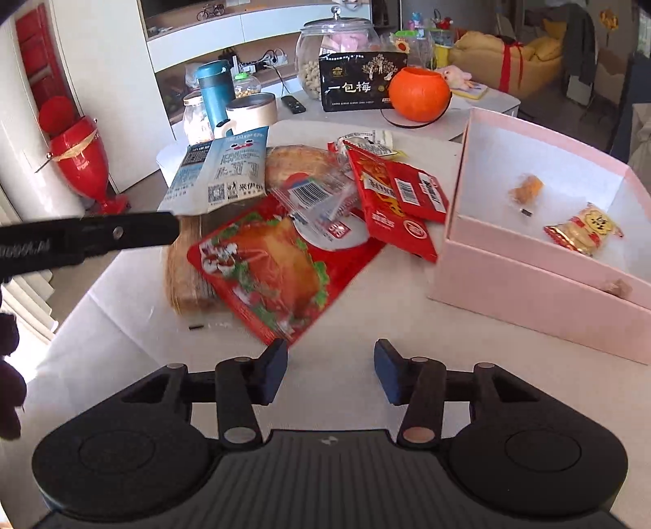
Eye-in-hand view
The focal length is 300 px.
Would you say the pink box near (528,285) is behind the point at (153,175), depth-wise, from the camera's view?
no
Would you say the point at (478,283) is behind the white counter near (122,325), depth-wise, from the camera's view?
no
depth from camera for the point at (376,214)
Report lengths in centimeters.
19.8 centimeters
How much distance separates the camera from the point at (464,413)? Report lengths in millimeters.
135 millimeters
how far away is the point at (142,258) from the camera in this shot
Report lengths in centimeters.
23.7 centimeters
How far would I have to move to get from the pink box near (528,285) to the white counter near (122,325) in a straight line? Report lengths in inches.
10.7 inches
